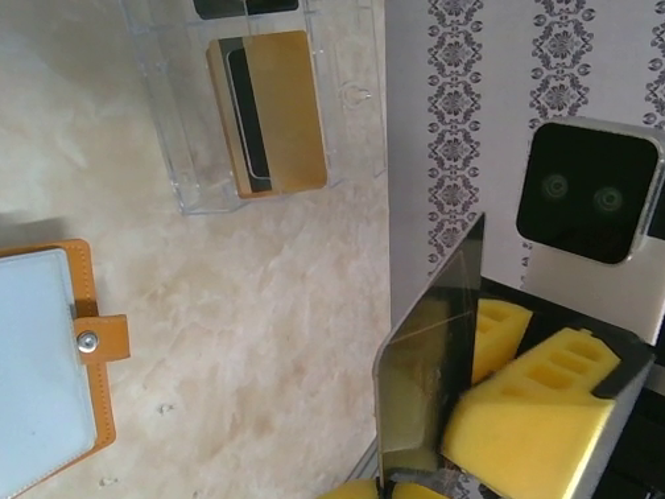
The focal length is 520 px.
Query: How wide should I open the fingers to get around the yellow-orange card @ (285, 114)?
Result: 0.056 metres.
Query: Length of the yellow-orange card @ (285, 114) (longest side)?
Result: 0.088 metres.
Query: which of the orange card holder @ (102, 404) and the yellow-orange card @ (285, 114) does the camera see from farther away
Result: The yellow-orange card.
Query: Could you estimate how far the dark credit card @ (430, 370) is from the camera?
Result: 0.102 metres.
